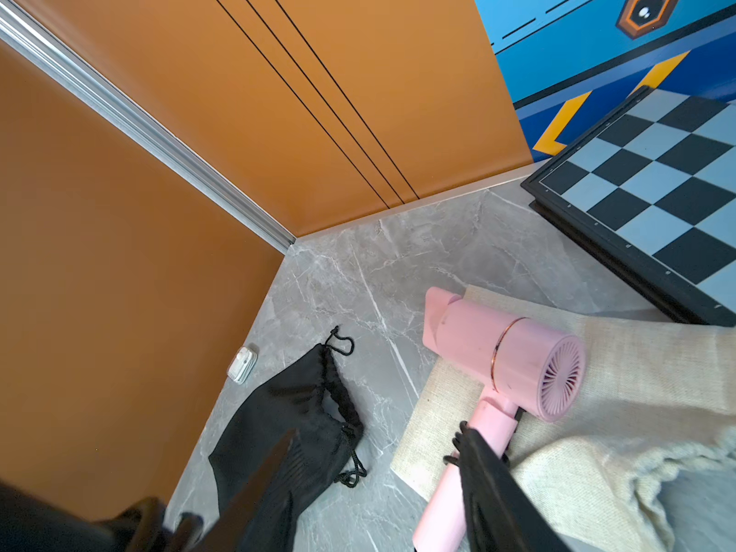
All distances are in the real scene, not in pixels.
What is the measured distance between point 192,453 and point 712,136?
849mm

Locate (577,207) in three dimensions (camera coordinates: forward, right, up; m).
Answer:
(0.304, 0.214, 0.065)

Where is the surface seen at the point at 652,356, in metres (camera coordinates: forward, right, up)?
(0.219, 0.208, -0.054)

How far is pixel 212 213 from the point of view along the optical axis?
73.0cm

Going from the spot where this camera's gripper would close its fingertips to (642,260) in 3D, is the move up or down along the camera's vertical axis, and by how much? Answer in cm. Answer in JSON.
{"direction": "up", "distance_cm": 6.1}

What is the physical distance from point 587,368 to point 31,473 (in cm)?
76.6

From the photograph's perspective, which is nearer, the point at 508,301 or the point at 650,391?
the point at 650,391

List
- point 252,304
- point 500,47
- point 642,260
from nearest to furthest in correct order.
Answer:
1. point 642,260
2. point 500,47
3. point 252,304

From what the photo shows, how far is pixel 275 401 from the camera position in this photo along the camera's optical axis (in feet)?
1.518

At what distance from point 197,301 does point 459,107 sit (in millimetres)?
625

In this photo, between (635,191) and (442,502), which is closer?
(442,502)

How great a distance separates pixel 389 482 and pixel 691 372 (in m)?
0.275

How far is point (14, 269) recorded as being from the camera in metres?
0.502

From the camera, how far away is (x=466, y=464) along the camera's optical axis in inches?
3.32

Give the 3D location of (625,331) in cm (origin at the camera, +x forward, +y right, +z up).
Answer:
(24.1, 20.8, -4.1)

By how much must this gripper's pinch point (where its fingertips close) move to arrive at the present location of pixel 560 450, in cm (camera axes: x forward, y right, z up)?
(12.5, 13.6, -6.9)

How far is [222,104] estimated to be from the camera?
1.731 feet

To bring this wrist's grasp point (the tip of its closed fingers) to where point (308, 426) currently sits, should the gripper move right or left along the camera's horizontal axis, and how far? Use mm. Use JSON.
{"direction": "left", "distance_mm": 78}

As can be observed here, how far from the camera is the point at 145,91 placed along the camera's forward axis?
55.4 centimetres

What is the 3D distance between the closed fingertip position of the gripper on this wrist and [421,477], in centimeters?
25.7

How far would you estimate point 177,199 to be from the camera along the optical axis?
679 millimetres

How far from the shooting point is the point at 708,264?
0.216 m

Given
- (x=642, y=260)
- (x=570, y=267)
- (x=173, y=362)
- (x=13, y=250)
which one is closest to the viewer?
(x=642, y=260)

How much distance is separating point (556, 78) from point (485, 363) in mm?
326

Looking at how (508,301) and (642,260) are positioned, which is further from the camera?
(508,301)

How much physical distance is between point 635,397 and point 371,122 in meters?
0.438

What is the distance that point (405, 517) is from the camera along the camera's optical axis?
305 millimetres
